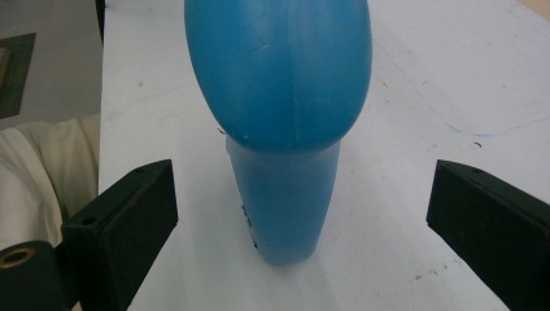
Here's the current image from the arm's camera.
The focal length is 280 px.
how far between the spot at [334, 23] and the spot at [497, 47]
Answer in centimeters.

33.6 centimeters or so.

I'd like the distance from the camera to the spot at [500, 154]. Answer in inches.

It's about 8.9 inches away.

